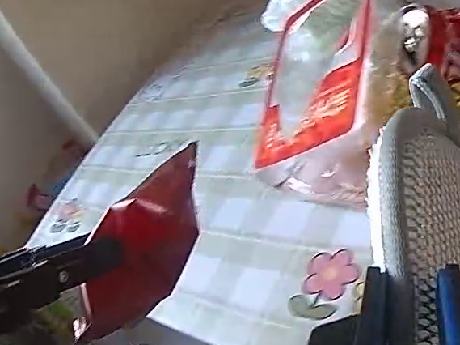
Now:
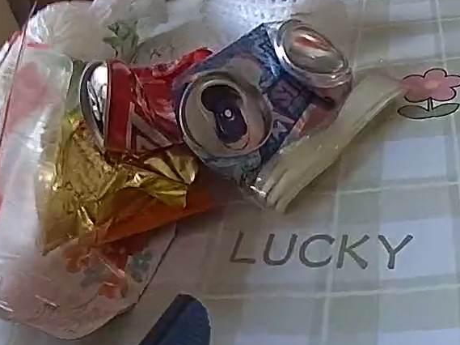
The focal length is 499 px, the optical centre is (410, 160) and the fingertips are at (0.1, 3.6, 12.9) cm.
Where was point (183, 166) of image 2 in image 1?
out of view
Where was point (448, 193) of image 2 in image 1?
out of view
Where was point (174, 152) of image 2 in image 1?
out of view
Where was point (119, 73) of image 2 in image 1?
[436, 16]
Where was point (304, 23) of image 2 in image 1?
out of view
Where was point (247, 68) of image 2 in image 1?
out of view
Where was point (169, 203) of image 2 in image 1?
out of view
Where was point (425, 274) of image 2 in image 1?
out of view
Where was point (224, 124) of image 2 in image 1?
out of view
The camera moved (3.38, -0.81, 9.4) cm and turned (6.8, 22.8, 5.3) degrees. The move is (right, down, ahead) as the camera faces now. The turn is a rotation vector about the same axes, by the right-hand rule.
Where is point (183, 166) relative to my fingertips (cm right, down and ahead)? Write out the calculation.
Match in image 1: out of view, so can't triangulate
Estimated depth ≈ 26.1 cm
Right of the camera ≈ -12.8 cm
Down from the camera ≈ 0.3 cm
From the fingertips = (right, down, depth) − fingertips = (-12.8, 0.3, 26.1) − (0.1, 3.6, 12.9) = (-12.9, -3.3, 13.2) cm
Between the fingers? no
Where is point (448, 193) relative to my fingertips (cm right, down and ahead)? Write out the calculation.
Match in image 1: out of view, so can't triangulate
Estimated depth ≈ 25.8 cm
Right of the camera = (x − centre x) × depth ÷ focal length = (448 − 410) × 25.8 ÷ 499 = 2.0 cm
Down from the camera = (y − centre y) × depth ÷ focal length = (193 − 160) × 25.8 ÷ 499 = 1.7 cm
From the fingertips = (right, down, depth) − fingertips = (2.0, 1.7, 25.8) − (0.1, 3.6, 12.9) = (1.9, -1.9, 12.9) cm
Between the fingers? no
